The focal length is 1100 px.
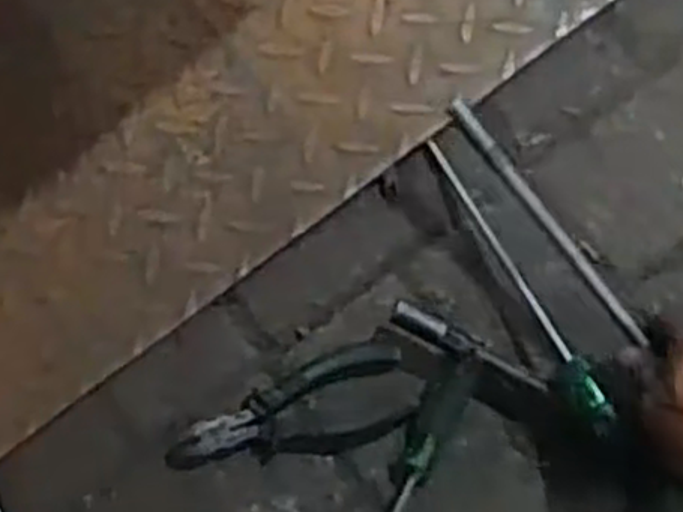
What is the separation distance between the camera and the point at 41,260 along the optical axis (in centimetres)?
72.4

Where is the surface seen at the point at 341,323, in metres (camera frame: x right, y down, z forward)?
(0.000, 0.045, 0.735)

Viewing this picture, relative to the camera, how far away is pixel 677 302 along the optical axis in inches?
29.04

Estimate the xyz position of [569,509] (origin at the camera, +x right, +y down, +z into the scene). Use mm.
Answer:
(144, 161, 703)

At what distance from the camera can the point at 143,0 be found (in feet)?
2.475

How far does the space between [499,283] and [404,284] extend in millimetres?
61

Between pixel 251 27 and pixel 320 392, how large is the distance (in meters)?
0.252

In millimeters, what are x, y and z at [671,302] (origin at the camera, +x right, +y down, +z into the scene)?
(216, 31, 739)

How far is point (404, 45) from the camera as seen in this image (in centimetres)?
75.4

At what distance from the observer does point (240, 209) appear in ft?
2.412

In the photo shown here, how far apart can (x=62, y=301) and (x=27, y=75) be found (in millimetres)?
157

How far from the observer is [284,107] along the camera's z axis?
746 mm

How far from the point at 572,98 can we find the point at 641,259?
0.385 feet

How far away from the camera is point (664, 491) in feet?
2.231

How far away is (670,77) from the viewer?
2.525ft

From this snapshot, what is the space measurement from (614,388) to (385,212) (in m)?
0.187

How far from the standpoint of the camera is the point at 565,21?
0.760m

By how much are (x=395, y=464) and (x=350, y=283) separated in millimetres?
123
